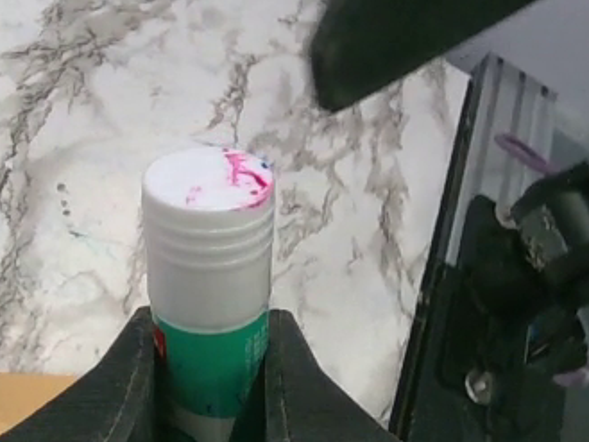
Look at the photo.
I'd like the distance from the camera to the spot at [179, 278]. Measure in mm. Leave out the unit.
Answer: 102
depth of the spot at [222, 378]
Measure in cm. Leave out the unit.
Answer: 10.2
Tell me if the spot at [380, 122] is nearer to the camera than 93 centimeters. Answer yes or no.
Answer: Yes
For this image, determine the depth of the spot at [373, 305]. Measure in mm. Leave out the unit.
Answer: 536
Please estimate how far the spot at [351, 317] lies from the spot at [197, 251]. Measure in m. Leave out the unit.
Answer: 0.431
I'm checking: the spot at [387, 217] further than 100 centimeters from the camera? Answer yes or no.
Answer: No
